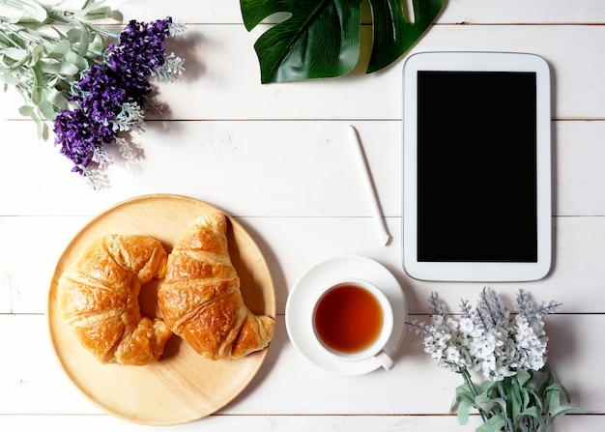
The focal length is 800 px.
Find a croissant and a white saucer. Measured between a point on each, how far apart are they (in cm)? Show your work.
Croissant: at (210, 296), depth: about 70.4 cm
White saucer: at (306, 307), depth: about 74.2 cm
Gap in the image plane: about 8.6 cm
Depth gap = 74.2 - 70.4 = 3.8 cm
Distance = sqrt(gap in the image plane^2 + depth gap^2) = sqrt(8.6^2 + 3.8^2) = 9.4 cm
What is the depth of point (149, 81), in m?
0.761
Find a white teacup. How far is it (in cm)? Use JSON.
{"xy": [354, 322], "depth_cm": 72.7}
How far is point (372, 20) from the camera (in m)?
0.758
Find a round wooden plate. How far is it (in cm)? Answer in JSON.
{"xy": [179, 362], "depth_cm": 74.6}
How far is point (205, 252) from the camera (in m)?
0.712
